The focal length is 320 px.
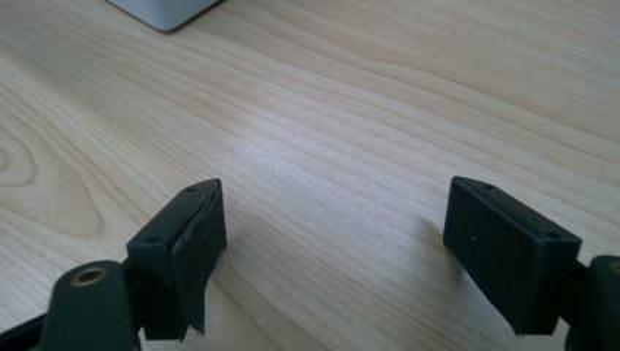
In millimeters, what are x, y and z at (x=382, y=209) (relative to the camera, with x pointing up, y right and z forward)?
(-12, 26, 112)

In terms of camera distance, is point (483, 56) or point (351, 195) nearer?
point (351, 195)

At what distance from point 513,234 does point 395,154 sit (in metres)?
0.06

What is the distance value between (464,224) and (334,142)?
0.06m

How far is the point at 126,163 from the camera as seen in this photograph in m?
0.12

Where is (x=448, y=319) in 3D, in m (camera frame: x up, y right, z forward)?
(-0.043, 0.042, 0.095)

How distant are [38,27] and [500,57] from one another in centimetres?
22.8

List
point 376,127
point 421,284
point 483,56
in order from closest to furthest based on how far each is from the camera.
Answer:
1. point 421,284
2. point 376,127
3. point 483,56

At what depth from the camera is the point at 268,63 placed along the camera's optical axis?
0.15 metres

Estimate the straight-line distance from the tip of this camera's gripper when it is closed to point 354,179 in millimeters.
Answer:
11

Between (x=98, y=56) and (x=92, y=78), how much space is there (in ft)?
0.05

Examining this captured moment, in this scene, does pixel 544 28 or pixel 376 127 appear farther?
pixel 544 28

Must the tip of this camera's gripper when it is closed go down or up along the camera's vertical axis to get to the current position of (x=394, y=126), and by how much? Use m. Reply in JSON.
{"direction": "up", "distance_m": 0.026}

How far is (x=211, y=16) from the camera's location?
16.4 centimetres

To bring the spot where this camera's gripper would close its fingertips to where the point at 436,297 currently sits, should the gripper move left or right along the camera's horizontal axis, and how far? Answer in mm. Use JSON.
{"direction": "right", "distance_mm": 31}

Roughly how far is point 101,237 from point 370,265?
0.09m

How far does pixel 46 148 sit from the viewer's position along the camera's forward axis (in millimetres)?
123

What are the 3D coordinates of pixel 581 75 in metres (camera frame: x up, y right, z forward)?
(0.046, 0.125, 0.145)

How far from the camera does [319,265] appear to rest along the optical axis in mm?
102

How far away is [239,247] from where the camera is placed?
4.12 inches

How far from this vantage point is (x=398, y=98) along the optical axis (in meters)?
0.14

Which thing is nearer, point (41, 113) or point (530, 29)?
point (41, 113)

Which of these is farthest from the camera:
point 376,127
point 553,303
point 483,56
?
point 483,56

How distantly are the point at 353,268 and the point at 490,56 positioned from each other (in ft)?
0.41

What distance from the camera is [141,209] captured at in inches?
4.36

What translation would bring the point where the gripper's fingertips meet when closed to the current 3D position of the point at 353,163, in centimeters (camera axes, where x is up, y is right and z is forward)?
(1.1, 0.8, 0.9)

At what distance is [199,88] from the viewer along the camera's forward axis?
0.456ft
